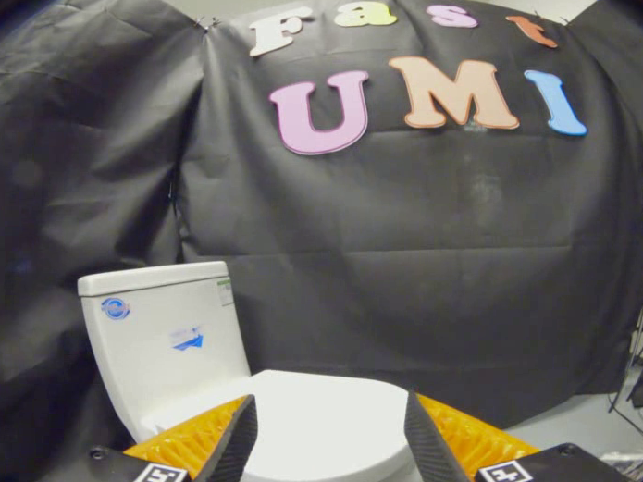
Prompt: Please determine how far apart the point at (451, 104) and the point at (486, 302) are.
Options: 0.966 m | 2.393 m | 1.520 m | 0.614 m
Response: 0.614 m

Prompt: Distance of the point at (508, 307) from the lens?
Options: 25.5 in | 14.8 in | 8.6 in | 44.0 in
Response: 25.5 in

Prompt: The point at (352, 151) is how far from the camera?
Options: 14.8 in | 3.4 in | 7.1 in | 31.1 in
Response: 31.1 in

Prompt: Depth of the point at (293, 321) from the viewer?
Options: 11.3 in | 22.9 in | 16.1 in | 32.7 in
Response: 32.7 in

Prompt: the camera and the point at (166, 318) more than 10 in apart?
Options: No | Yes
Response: Yes

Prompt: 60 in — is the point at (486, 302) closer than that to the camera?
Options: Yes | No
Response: Yes

